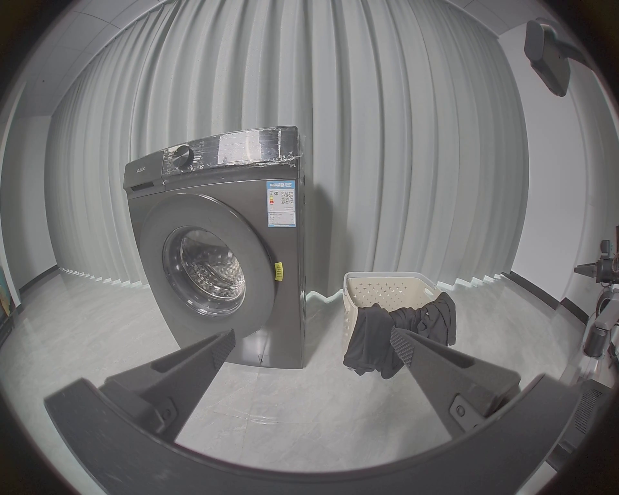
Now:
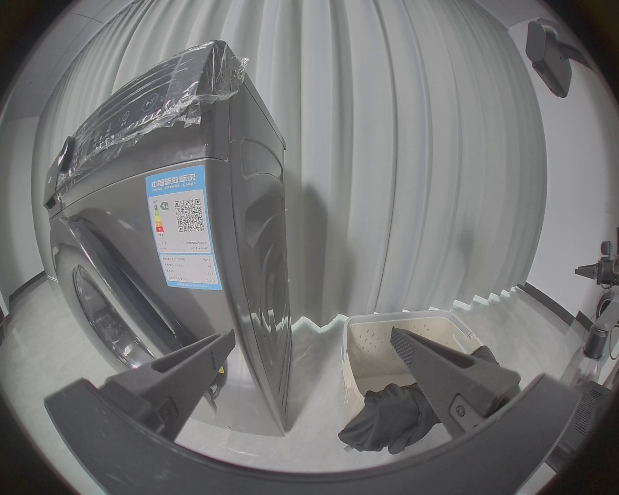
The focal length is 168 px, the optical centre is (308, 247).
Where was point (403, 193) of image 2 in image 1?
[389, 192]
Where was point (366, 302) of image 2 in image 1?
hidden
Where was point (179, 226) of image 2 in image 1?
[282, 201]
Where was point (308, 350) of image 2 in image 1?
[317, 312]
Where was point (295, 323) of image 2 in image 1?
[307, 294]
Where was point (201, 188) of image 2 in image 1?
[293, 188]
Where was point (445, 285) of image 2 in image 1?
[428, 266]
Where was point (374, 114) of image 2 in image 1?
[366, 135]
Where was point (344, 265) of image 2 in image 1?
[345, 247]
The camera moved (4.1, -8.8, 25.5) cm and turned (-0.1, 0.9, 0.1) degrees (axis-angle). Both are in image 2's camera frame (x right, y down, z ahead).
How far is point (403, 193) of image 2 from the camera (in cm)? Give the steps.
Match in image 1: (389, 192)
Lens distortion: too large to triangulate
Depth by eye: about 65.8 cm
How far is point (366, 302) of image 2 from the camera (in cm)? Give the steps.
Match in image 1: hidden, so can't triangulate
Depth by eye: about 78.2 cm
